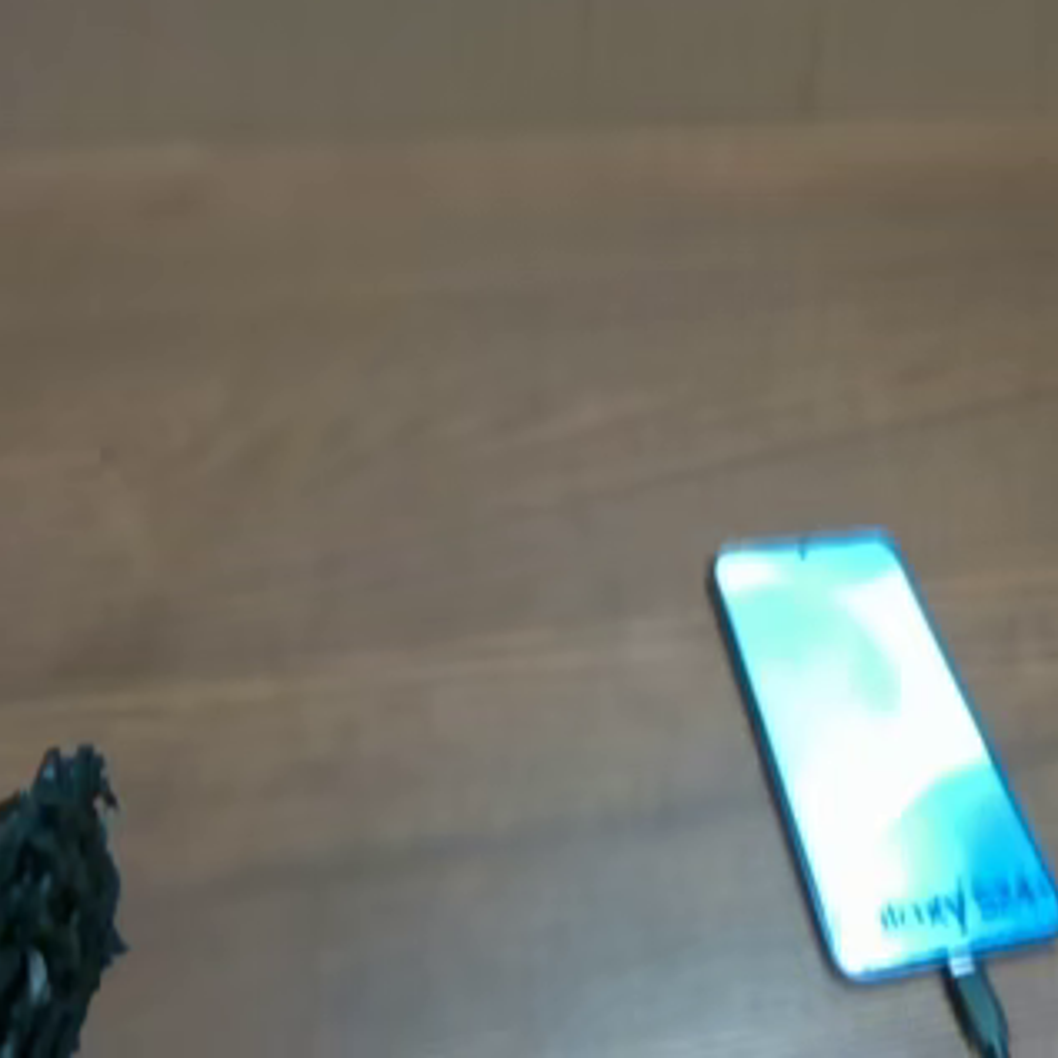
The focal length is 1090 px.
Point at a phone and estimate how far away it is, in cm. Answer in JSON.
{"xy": [919, 859], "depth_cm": 33.4}
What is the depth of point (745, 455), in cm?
46.4
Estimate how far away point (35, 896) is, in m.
0.084
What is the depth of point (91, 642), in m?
0.373
